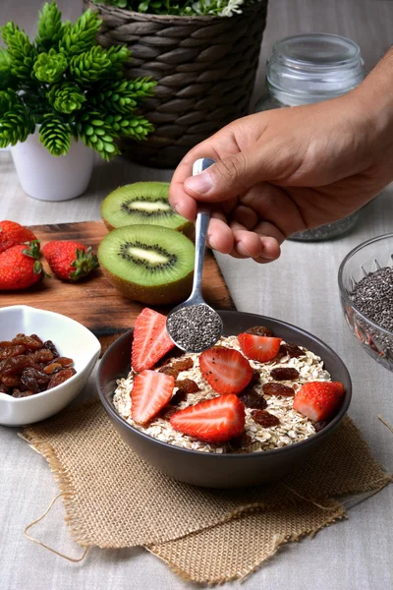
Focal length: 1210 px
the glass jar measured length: 158 mm
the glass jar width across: 79 mm
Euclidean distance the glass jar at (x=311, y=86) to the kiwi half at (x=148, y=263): 197 mm
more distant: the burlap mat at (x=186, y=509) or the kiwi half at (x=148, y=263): the kiwi half
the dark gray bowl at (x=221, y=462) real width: 129 mm
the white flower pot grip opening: 62 mm
